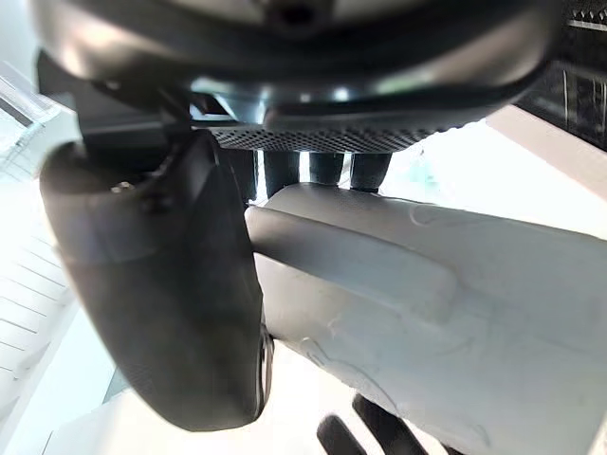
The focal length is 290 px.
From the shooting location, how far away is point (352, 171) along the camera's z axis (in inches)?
4.82

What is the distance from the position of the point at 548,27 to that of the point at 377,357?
7.0 cm

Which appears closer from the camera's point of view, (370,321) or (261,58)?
(261,58)

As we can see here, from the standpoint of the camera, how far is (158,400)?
0.061 m

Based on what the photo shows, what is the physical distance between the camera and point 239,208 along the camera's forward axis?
0.060 metres

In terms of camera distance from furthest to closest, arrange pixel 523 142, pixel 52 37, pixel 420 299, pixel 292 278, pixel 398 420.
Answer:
pixel 523 142
pixel 398 420
pixel 292 278
pixel 420 299
pixel 52 37

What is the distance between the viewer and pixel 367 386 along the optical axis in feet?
0.237

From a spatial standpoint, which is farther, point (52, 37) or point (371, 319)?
point (371, 319)

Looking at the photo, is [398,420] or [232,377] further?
[398,420]

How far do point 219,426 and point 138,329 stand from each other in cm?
3.8

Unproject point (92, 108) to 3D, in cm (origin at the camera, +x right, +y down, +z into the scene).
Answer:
(-3.3, -1.9, 4.5)

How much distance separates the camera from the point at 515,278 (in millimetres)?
60

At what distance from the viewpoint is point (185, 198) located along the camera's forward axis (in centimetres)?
4.6

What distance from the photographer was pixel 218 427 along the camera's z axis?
72mm

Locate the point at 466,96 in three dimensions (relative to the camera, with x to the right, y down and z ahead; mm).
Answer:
(29, -25, 52)

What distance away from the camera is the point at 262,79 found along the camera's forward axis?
0.154 feet

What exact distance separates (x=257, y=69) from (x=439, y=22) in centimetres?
2.8

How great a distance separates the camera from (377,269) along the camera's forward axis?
0.222ft

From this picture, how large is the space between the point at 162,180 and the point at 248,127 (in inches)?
1.04

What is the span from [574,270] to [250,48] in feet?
0.238

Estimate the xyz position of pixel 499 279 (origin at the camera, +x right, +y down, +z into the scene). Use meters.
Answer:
(0.041, 0.010, 0.061)

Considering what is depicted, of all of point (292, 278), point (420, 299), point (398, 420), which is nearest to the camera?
point (420, 299)

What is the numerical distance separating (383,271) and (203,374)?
0.149 ft
